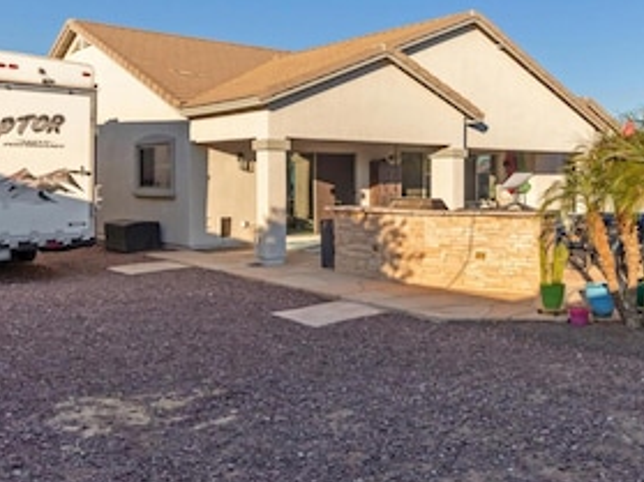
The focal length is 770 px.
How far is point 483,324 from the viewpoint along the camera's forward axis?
9894 millimetres

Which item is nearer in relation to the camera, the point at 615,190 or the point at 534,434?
the point at 534,434

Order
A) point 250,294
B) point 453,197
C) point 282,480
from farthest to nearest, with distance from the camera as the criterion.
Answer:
point 453,197
point 250,294
point 282,480

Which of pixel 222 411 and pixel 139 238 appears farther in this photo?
pixel 139 238

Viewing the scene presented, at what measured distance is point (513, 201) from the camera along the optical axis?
804 inches

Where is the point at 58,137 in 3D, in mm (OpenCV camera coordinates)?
(-4323, -1778, 13583)

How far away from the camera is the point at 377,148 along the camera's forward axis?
68.3 ft

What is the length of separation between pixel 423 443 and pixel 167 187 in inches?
554

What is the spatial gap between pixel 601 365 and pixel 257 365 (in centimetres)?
348

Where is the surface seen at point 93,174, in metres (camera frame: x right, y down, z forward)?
(-3.86, -1.19, 13.97)

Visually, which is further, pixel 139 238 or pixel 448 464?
pixel 139 238

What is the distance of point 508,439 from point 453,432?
43cm

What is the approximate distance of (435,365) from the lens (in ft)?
25.6

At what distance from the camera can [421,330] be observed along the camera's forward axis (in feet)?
31.2

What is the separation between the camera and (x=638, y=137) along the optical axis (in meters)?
8.84

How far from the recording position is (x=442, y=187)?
18.3 m

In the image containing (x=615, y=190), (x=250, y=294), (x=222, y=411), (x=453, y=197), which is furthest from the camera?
(x=453, y=197)

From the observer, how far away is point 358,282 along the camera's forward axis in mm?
13400

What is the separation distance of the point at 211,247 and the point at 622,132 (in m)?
11.2

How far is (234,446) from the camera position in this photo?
570 centimetres

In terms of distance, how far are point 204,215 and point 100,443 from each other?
12546 millimetres

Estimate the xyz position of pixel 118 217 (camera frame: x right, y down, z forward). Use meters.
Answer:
(-5.01, -0.64, 20.43)

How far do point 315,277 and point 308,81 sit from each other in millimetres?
4151
